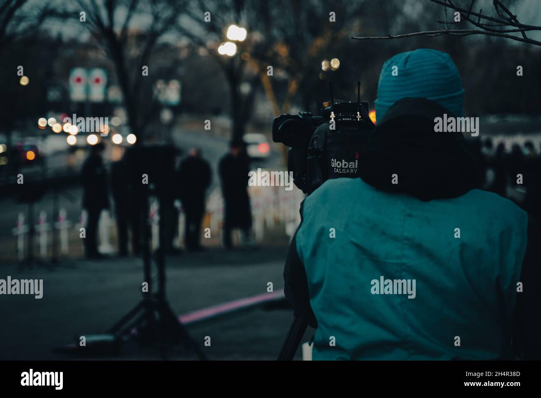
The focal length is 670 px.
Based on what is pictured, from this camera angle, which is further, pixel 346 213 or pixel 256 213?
pixel 256 213

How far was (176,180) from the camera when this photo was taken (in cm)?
1258

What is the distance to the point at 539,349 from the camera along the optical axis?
1888 mm

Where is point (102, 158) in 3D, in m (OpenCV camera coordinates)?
(-3.05, -0.74, 12.17)

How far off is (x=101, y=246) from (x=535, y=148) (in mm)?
8954

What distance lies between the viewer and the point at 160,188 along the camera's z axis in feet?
21.1

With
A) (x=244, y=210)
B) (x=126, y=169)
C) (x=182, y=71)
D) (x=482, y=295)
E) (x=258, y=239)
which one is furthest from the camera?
(x=182, y=71)

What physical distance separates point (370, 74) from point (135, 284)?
12.9 m

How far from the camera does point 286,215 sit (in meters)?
18.5

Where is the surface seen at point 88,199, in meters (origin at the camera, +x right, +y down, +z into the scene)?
(-3.21, 0.01, 11.80)

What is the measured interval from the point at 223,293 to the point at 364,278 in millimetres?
7679

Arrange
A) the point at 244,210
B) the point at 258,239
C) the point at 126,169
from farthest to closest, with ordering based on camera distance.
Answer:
the point at 258,239 > the point at 244,210 > the point at 126,169

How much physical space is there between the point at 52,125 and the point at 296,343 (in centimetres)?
846

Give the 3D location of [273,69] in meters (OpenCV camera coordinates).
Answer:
(0.07, -3.25, 16.81)

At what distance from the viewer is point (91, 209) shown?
11.8 m

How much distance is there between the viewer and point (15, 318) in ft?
26.2

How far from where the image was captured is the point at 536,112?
17.1 m

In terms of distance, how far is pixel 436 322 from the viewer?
1883 millimetres

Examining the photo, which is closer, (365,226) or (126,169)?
(365,226)

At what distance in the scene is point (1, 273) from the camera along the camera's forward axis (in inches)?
444

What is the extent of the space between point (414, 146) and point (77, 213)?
22095 millimetres

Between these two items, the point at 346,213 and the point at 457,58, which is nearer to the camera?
the point at 346,213
